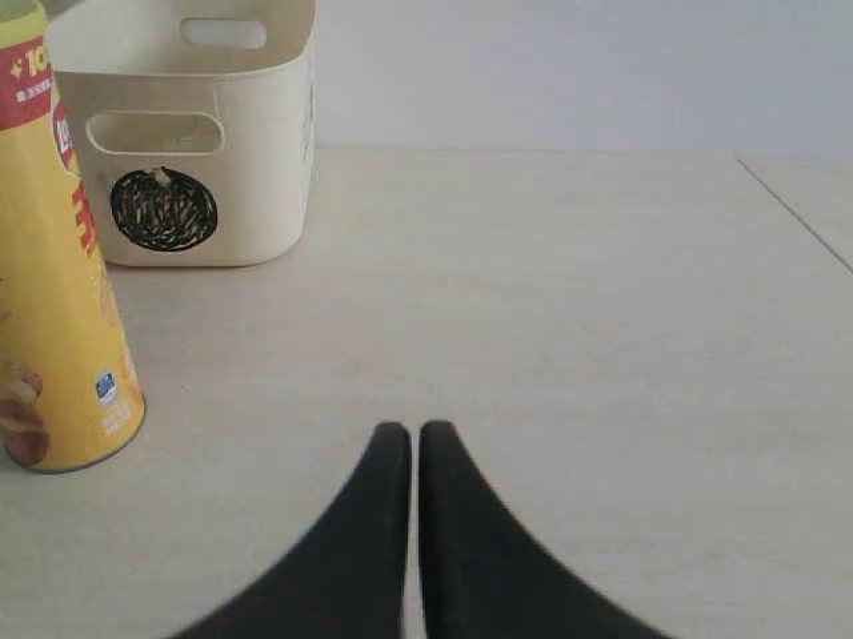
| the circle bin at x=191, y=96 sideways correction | 134 millimeters to the left |
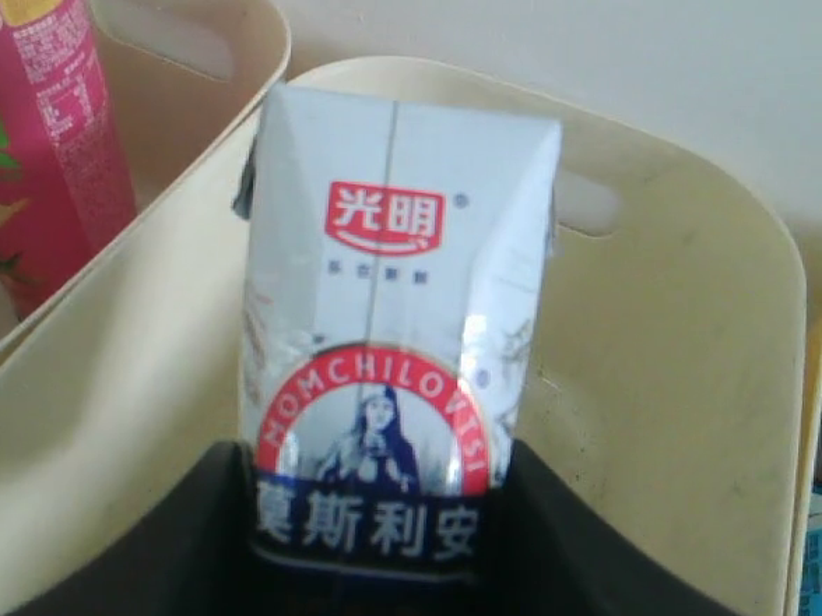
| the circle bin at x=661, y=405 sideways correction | 111 millimeters to the right |
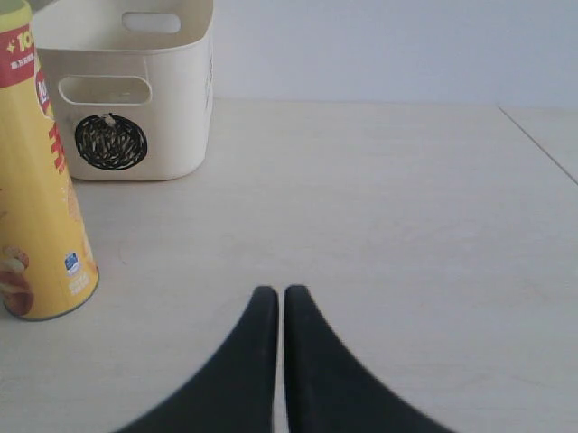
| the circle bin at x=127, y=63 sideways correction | 135 millimeters to the left |
